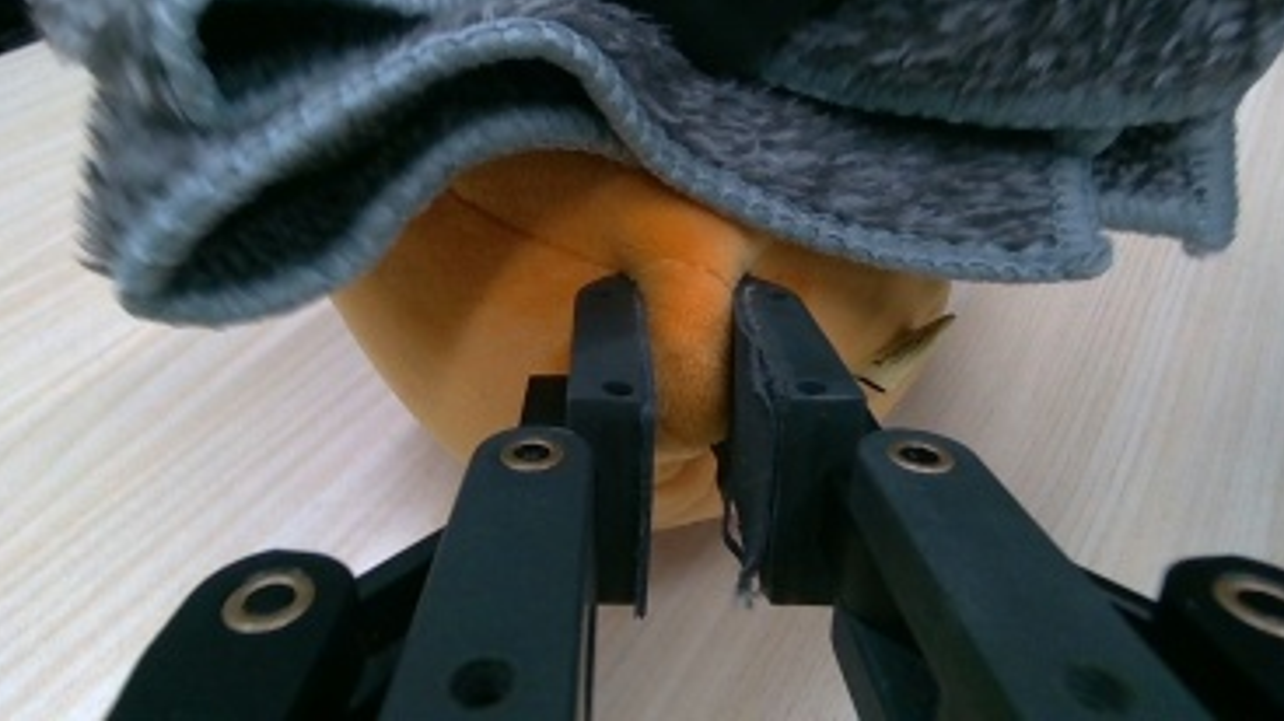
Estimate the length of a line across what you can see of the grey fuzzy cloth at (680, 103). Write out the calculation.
Physical size ≈ 12.9 cm
Edge pixels: (96, 103), (1236, 103)
Size in pixels = 1236 − 96 = 1140 px
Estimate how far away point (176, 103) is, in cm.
7.4
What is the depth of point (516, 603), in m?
0.05
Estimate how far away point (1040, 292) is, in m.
0.23
